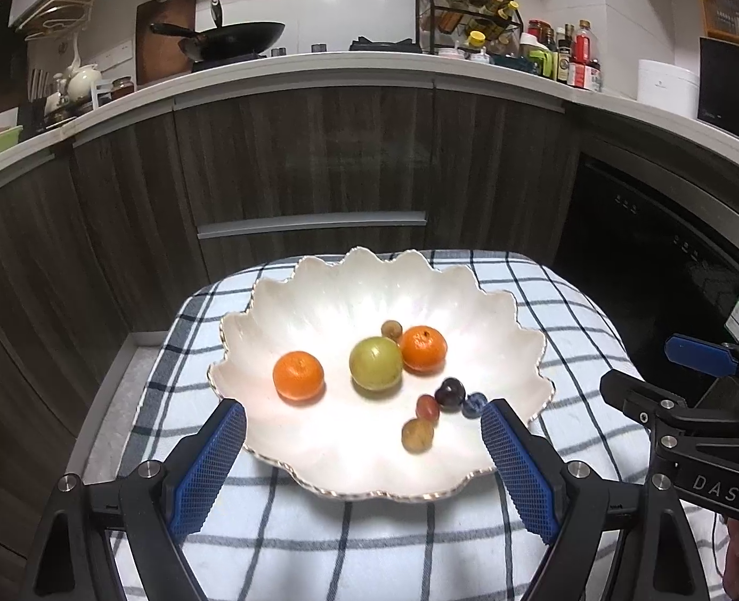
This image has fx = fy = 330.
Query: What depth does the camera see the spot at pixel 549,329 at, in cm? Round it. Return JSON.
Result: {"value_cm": 36}
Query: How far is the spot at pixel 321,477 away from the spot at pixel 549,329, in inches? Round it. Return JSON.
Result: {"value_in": 12}
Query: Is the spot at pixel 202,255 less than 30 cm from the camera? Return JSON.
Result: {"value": false}
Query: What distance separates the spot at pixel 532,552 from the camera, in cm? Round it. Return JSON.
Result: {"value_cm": 16}
